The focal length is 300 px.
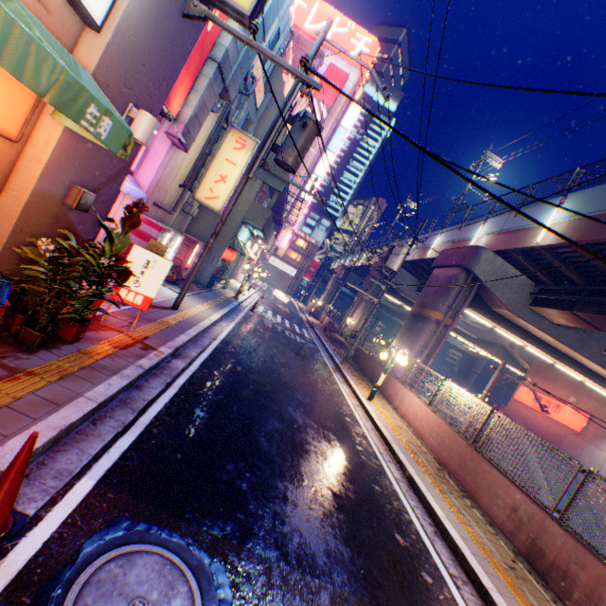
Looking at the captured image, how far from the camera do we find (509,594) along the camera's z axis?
4.73 meters

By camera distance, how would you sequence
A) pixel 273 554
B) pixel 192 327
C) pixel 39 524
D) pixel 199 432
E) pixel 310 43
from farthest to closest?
pixel 310 43
pixel 192 327
pixel 199 432
pixel 273 554
pixel 39 524

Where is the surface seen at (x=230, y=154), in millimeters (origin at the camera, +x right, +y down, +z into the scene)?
(-2962, -6060, 12391)

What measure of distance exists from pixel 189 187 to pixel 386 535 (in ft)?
42.3

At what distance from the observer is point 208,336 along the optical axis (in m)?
9.51

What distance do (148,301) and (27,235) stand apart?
105 inches

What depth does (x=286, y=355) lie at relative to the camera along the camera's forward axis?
12656 mm

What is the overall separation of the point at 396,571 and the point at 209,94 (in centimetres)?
1193

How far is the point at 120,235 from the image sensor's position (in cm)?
543

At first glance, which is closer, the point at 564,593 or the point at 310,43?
the point at 564,593

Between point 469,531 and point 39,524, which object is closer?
point 39,524

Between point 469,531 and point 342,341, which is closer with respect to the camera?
point 469,531

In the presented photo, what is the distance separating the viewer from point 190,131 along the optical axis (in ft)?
30.3

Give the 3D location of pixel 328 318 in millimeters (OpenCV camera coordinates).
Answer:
(2800, 1743, 33812)

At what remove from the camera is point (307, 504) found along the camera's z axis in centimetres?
454

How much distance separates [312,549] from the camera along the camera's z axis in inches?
149

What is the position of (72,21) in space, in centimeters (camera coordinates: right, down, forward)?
(-258, -316, 339)

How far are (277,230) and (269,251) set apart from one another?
3.83 meters

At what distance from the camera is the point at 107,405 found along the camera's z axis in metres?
4.21

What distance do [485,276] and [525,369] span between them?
81.2ft

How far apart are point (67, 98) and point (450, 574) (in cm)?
779

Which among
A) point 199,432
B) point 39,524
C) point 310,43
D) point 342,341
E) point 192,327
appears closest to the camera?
point 39,524

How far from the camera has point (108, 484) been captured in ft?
10.4
